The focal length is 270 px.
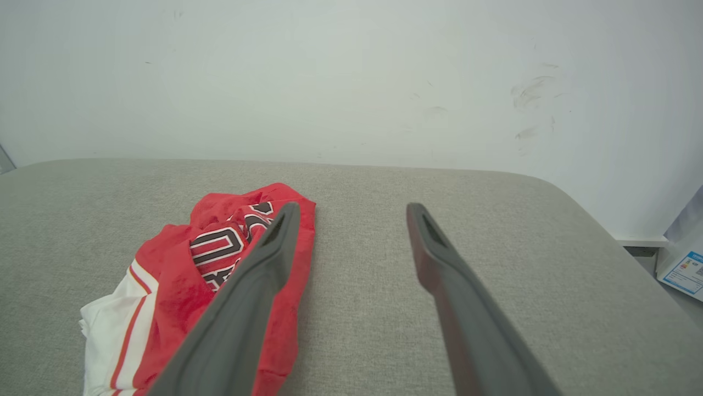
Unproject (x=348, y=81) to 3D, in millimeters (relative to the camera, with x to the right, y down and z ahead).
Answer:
(-2, -241, 570)

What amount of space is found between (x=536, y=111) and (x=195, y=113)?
0.773 meters

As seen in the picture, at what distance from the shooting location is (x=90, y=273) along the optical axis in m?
0.272

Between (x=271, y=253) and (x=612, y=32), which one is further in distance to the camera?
(x=612, y=32)

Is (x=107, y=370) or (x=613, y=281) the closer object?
(x=107, y=370)

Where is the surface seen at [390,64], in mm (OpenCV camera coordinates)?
(84, -266, 549)

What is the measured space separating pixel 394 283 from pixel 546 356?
138 mm

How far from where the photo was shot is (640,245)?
729 millimetres

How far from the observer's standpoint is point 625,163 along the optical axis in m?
0.612

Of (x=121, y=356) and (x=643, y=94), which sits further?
(x=643, y=94)

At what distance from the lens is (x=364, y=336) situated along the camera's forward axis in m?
0.227

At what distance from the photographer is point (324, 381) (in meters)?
0.200

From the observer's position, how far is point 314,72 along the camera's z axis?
0.567 m

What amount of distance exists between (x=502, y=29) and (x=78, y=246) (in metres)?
0.744

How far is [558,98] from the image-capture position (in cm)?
55.3

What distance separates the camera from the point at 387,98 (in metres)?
0.584

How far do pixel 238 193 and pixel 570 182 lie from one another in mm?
758

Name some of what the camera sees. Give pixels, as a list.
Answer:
- small blue-printed paper (684, 272)
